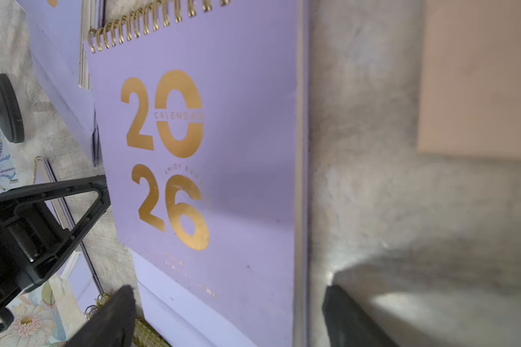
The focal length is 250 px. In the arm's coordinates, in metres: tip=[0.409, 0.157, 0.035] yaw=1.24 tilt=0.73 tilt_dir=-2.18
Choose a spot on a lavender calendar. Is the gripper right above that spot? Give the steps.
Lavender calendar: pixel (199, 89)
Where the gripper would land: (252, 286)
Offset right in the picture: about -0.032 m
Offset up in the picture: about 0.074 m
Picture right, in the arm's axes = (cos(yaw), sin(yaw)) = (cos(1.24), sin(1.24)) = (0.325, 0.946)
Picture up, in the arm's axes = (-sin(yaw), cos(yaw)) = (-0.946, 0.325)
Move = offset right * picture right + offset up * picture up = -0.032 * (0.325, 0.946) + 0.074 * (-0.946, 0.325) = (-0.080, -0.006) m
Target = tip + move = (0.409, 0.157) + (-0.080, -0.006) = (0.329, 0.151) m
Length of the move = sqrt((-0.080)^2 + (-0.006)^2) = 0.080 m
Lined up (within 0.02 m)? 0.080 >= 0.02, so no
